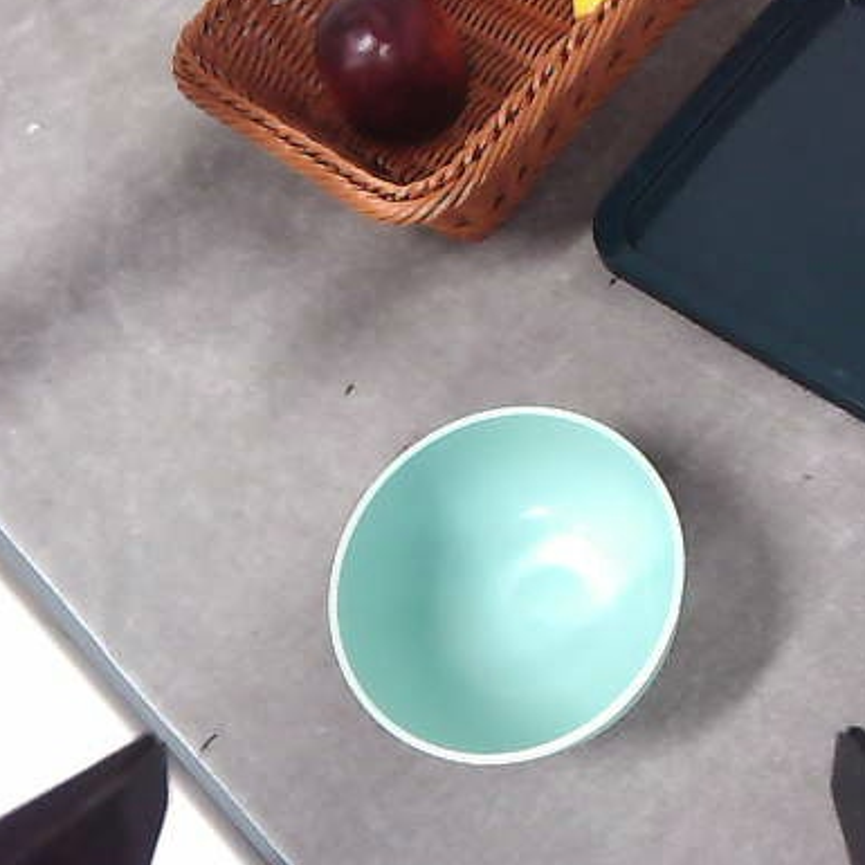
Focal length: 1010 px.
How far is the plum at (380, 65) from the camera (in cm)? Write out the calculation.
Physical size ≈ 6.6 cm
Edges: (317, 65), (466, 65)
Size in pixels = 466 − 317 = 149 px
Distance from the camera = focal length × physical size / size in pixels = 1010 × 6.6 / 149 = 44.7 cm
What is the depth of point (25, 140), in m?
0.59
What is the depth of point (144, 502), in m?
0.46
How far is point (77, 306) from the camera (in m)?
0.52
